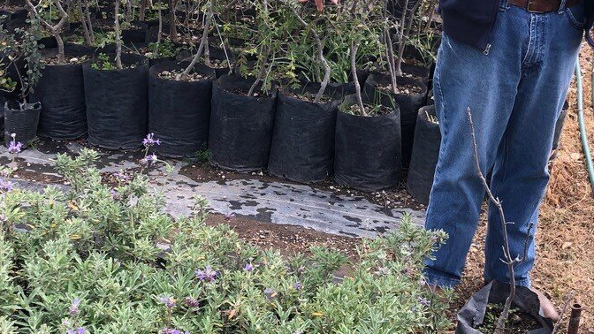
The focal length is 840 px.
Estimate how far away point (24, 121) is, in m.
4.48
